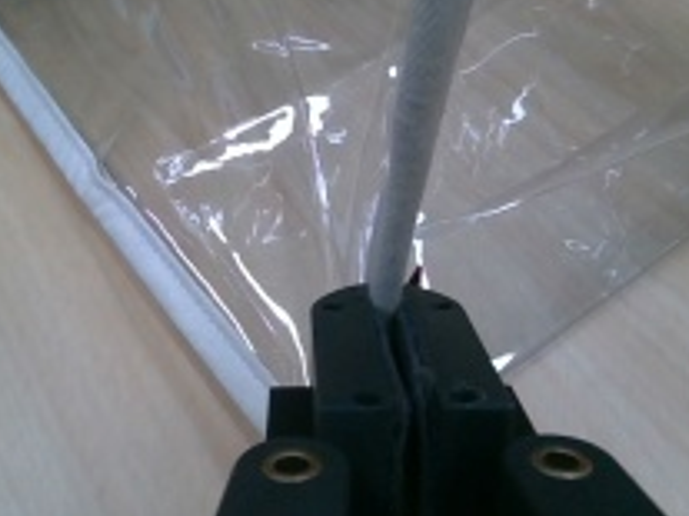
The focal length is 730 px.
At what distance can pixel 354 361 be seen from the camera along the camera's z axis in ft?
0.288

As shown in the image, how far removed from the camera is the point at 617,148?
0.715 feet

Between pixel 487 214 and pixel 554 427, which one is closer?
pixel 554 427

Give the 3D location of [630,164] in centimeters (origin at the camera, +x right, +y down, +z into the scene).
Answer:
(8.3, -2.7, 21.4)

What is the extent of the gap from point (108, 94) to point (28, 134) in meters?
0.027

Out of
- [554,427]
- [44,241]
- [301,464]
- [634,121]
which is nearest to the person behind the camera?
[301,464]

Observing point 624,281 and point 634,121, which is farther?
point 634,121

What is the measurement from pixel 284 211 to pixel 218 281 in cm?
2.8

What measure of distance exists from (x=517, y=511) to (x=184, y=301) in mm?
131

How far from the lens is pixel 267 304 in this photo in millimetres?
186

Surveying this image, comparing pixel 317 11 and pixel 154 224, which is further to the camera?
pixel 317 11

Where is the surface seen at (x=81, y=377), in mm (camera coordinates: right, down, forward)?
(-64, 29, 172)

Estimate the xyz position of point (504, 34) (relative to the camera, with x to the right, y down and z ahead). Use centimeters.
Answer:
(5.2, -7.3, 24.2)

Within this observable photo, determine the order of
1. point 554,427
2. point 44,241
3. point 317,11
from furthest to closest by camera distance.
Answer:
1. point 317,11
2. point 44,241
3. point 554,427

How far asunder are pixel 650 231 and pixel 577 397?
0.185 feet

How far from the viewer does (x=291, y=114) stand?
221 mm

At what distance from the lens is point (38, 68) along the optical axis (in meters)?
0.227

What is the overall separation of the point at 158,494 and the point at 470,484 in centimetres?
10.2

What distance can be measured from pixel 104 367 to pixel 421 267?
8.4 cm

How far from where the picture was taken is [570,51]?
239 mm

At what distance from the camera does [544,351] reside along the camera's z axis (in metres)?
0.181

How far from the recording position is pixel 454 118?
0.222 meters

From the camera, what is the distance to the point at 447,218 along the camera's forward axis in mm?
202
